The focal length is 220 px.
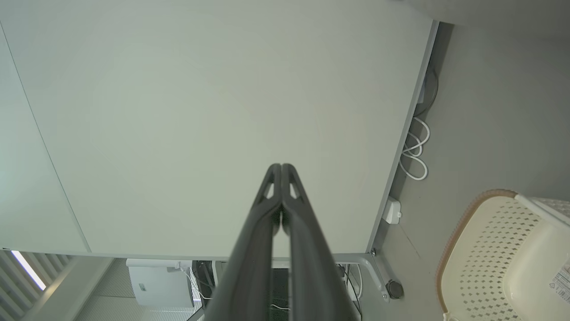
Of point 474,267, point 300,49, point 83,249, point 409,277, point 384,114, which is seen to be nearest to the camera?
point 474,267

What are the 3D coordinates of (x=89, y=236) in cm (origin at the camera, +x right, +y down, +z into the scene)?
(-76.4, 30.9, 82.6)

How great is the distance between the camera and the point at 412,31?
22.21 inches

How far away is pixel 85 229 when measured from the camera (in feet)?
2.66

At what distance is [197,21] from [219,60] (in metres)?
0.10

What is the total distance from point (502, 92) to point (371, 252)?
0.75 m

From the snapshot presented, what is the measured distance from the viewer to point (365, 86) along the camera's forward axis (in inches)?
24.45

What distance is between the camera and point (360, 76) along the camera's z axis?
1.995 feet

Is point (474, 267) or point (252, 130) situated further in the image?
point (252, 130)

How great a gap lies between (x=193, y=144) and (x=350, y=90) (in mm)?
501

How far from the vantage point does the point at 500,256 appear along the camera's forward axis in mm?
400

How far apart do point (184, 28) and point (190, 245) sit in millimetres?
762

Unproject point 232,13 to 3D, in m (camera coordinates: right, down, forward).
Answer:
(-0.126, -0.360, 0.529)

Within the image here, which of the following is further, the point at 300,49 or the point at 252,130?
the point at 252,130

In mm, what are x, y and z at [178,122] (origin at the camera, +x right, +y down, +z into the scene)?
(-310, -109, 643)

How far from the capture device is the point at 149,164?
2.290ft

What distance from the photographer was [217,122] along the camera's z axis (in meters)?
0.65

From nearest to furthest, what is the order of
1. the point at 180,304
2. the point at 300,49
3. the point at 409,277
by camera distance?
the point at 300,49, the point at 409,277, the point at 180,304

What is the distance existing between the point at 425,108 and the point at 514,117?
0.912 feet

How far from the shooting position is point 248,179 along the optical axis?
0.74m

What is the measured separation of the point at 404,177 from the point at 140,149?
3.010 ft

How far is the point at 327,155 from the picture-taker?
0.71 meters

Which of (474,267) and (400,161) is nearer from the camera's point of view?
(474,267)
